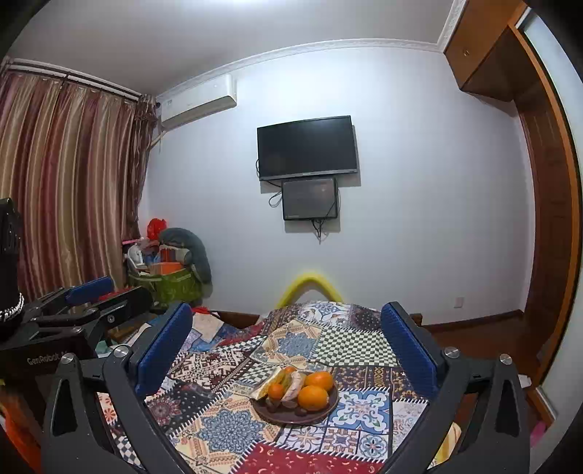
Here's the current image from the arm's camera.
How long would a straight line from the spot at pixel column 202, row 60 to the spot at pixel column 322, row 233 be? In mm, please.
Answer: roughly 1929 mm
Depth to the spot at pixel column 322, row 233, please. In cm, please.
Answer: roughly 163.1 cm
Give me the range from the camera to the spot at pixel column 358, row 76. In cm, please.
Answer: roughly 137.9 cm
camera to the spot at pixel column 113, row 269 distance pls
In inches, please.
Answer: roughly 59.3 in
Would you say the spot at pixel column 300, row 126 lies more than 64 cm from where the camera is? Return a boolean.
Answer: true
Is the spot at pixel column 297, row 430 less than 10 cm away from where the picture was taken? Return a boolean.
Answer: false
